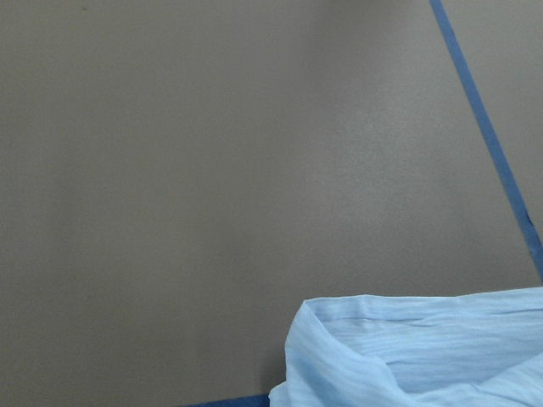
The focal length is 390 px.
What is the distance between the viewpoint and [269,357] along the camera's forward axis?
209 mm

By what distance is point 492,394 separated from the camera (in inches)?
7.84

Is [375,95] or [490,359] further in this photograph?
[375,95]

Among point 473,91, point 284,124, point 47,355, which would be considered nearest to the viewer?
point 47,355

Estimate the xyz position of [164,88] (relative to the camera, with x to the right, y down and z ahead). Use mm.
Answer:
(-75, -82, 274)

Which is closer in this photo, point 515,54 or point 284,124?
point 284,124

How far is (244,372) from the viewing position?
0.205 metres

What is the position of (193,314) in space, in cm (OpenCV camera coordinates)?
(-4.3, 5.9, 21.6)

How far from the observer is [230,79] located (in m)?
0.281

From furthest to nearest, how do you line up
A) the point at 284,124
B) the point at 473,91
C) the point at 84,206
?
the point at 473,91, the point at 284,124, the point at 84,206

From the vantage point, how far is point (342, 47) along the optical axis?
29.8 centimetres

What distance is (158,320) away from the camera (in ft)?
0.701

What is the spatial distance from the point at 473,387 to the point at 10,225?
0.269 meters

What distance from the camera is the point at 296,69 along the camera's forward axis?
0.942ft

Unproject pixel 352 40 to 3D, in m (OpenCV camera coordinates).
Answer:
(0.062, -0.127, 0.301)

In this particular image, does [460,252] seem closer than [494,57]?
Yes

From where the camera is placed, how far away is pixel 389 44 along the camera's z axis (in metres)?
0.302

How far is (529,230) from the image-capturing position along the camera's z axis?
24.8 cm

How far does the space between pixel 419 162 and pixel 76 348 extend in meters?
0.232

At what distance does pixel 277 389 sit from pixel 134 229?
0.120 m

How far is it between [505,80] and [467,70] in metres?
0.029

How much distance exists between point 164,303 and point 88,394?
0.056m

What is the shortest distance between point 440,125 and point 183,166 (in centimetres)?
17.8
